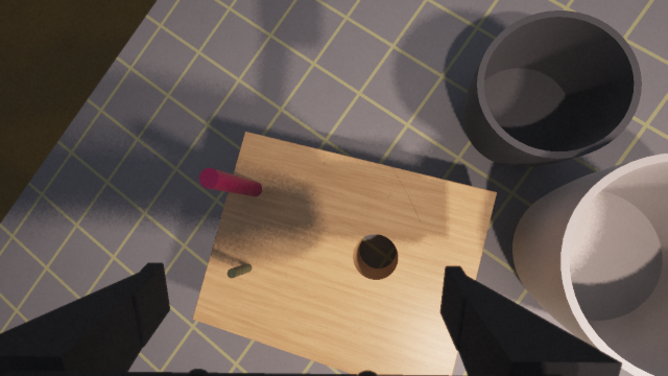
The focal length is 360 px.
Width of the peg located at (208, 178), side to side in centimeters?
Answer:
Approx. 0.9 centimeters
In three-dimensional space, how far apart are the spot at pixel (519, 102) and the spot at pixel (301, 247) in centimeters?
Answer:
Approx. 17.0 centimeters
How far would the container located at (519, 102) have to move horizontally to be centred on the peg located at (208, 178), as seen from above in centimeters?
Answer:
Approx. 17.1 centimeters
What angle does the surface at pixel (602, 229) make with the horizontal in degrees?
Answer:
Approx. 0 degrees
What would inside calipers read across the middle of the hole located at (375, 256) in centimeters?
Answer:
Approx. 2.5 centimeters
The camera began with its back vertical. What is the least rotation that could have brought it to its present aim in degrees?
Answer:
Approx. 80 degrees
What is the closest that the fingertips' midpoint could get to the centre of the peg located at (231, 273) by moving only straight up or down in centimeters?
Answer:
Approx. 5.1 centimeters
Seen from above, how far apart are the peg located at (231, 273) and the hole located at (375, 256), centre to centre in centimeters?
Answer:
Approx. 7.3 centimeters
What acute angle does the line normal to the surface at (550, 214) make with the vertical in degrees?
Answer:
Approx. 87 degrees
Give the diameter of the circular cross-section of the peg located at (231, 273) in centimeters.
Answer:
Approx. 0.5 centimeters
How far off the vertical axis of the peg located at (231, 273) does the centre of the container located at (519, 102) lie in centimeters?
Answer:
Approx. 19.2 centimeters
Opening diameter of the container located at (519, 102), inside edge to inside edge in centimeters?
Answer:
Approx. 7.0 centimeters
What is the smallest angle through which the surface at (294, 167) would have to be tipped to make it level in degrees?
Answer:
Approx. 0 degrees
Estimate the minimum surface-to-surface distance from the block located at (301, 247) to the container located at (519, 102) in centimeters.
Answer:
Approx. 2.3 centimeters
